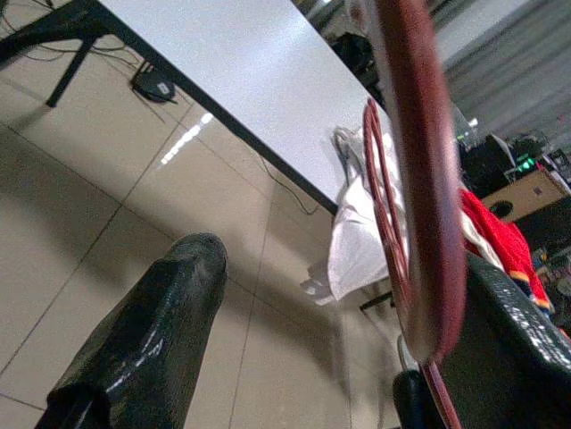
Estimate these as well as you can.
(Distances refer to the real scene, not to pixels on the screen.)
range pixel (111, 13) to pixel (187, 27) = 11.2 cm
straight-line distance pixel (494, 290) to pixel (417, 37) = 5.2 cm
pixel (417, 37) vs pixel (23, 112) farther = Pixel (23, 112)
farther target (pixel (54, 123), pixel (111, 13)) = Pixel (54, 123)
pixel (187, 27) depth value = 41.7 cm
pixel (519, 307) depth estimate = 6.9 cm
distance between pixel (519, 307) and pixel (23, 112) = 118.8 cm
pixel (494, 290) distance from viewpoint = 7.3 cm
